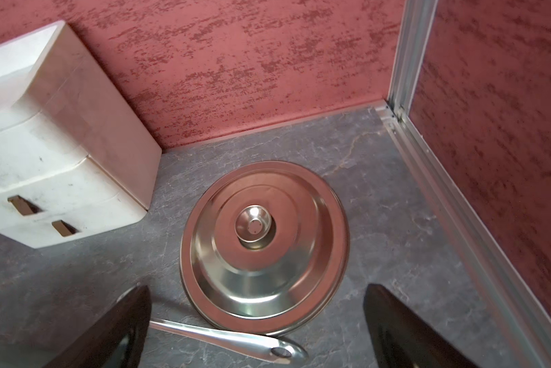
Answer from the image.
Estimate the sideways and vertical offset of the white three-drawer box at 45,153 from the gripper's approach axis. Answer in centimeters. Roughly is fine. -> 29 left / 3 down
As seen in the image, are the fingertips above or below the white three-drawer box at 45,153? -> below
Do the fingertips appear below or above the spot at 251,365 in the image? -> above
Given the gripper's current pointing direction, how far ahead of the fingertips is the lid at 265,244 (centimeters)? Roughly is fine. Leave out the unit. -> 19
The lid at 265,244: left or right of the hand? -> right
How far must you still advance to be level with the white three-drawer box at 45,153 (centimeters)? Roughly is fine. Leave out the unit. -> 22
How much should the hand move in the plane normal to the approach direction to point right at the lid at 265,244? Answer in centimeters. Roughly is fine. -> 2 right / 15 down
